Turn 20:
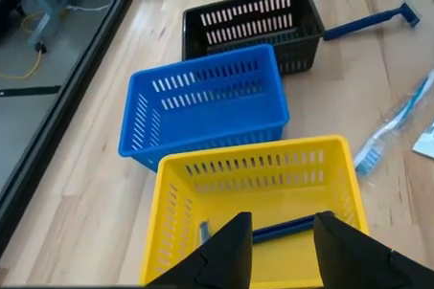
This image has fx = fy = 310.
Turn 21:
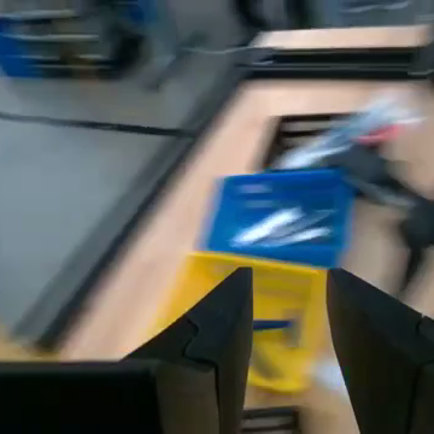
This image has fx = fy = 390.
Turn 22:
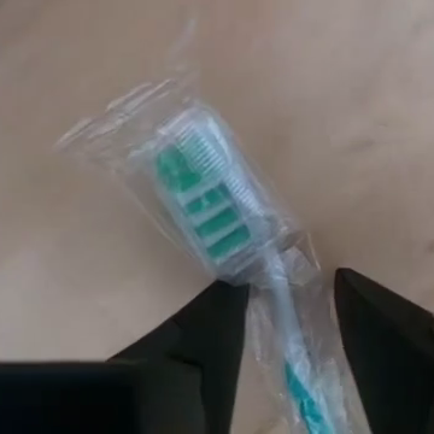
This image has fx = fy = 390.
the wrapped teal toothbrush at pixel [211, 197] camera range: 95 mm
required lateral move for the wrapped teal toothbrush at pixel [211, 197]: Left
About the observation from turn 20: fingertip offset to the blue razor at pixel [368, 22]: 130 mm to the right, then 104 mm up, then 335 mm forward
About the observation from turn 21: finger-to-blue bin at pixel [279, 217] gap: 370 mm
